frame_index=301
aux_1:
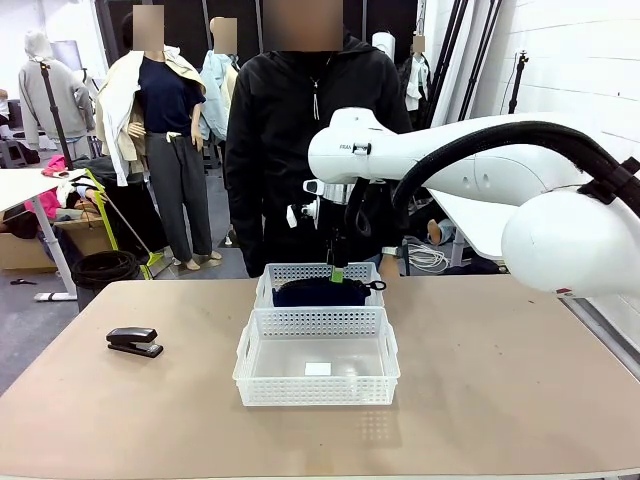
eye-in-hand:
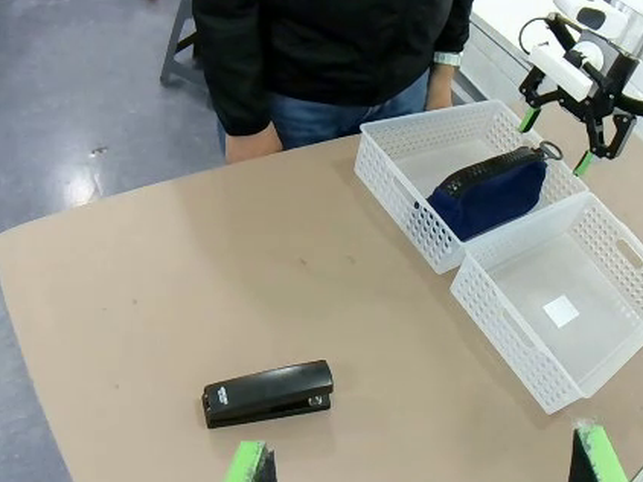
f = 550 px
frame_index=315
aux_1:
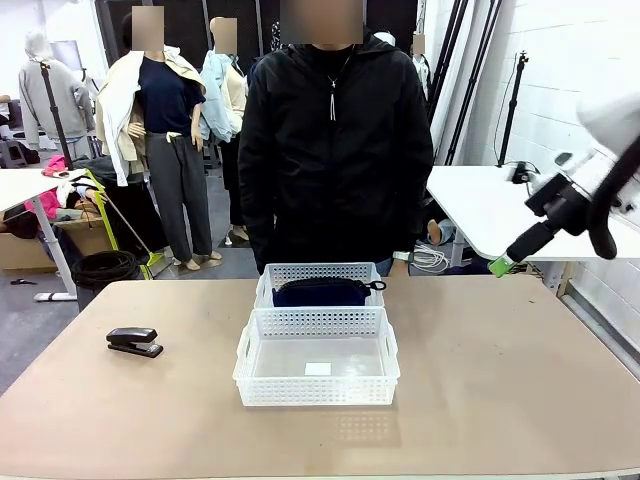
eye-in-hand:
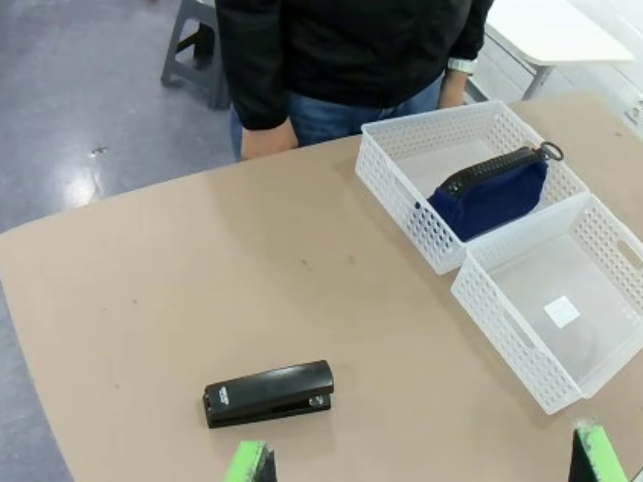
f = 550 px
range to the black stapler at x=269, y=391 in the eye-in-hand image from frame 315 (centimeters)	46.7
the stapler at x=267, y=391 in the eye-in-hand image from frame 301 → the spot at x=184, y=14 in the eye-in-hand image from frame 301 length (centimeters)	183.3
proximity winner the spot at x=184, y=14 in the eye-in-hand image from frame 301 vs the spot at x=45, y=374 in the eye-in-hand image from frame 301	spot at x=45, y=374 in the eye-in-hand image from frame 301
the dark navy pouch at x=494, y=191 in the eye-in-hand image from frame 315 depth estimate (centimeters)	68.8
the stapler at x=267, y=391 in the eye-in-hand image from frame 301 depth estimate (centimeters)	46.7
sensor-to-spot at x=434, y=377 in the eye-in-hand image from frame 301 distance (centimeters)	56.6
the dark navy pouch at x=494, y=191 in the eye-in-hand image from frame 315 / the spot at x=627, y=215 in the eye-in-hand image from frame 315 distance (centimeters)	35.8
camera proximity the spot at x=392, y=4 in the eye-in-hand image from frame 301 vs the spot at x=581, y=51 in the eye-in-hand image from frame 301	spot at x=581, y=51 in the eye-in-hand image from frame 301
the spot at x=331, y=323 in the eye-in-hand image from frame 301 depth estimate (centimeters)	57.7
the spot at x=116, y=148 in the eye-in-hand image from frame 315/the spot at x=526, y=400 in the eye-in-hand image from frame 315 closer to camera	spot at x=526, y=400 in the eye-in-hand image from frame 315
